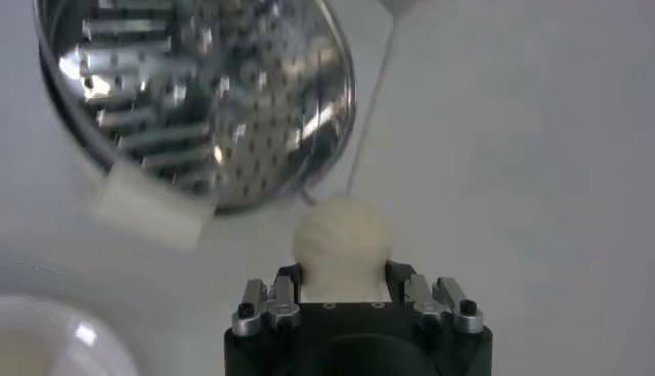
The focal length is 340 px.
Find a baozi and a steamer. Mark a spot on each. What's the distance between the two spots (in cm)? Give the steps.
Baozi: pixel (343, 245), depth ≈ 22.3 cm
Steamer: pixel (195, 98), depth ≈ 35.9 cm
Gap across the image ≈ 20.4 cm
Depth gap = 35.9 - 22.3 = 13.6 cm
Straight-line distance = sqrt(gap across the image^2 + depth gap^2) = sqrt(20.4^2 + 13.6^2) = 24.5 cm
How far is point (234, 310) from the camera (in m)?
0.493
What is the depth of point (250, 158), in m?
0.383
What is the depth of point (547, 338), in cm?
34.7
